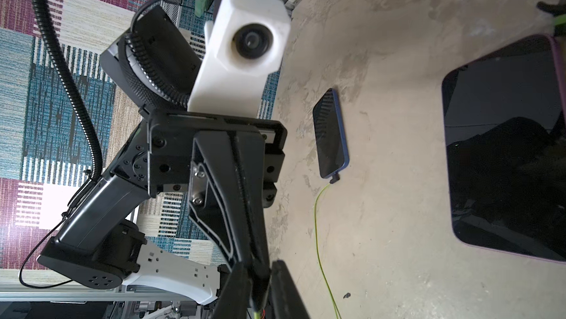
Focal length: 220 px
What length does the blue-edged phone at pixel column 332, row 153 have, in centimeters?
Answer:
16.2
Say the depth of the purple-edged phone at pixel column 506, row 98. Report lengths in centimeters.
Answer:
17.2
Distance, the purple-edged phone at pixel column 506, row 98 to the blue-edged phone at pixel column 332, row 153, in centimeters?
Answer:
22.2
